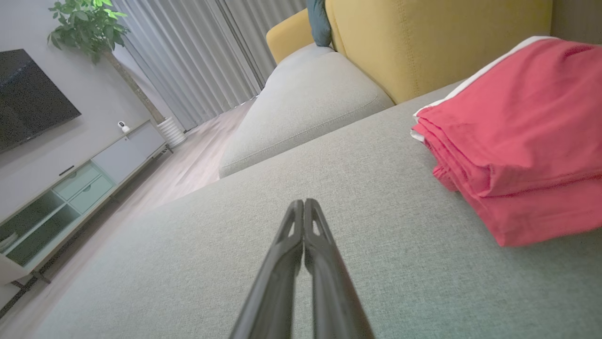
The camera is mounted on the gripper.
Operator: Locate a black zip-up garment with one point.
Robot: I can't answer that: there isn't a black zip-up garment in the photo.
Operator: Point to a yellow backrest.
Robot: (x=447, y=43)
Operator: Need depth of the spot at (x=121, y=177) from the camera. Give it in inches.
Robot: ~90.5 inches.
